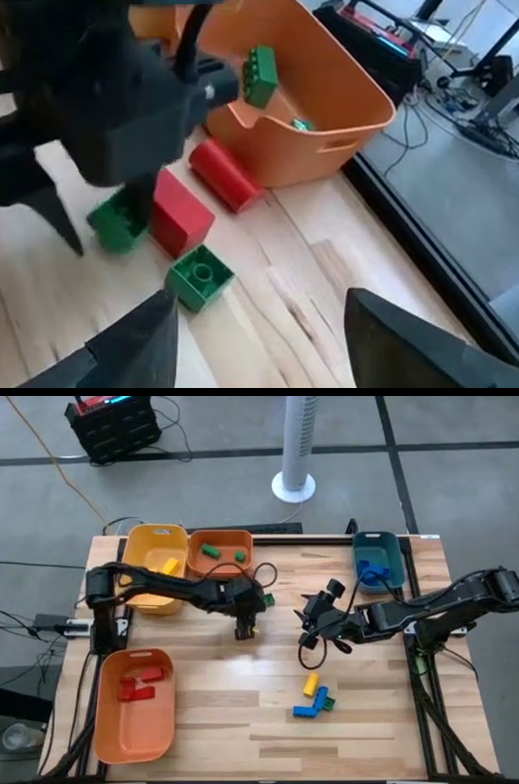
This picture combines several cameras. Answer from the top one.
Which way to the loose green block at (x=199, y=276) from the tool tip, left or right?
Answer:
left
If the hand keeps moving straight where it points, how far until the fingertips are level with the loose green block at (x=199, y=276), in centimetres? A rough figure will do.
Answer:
18
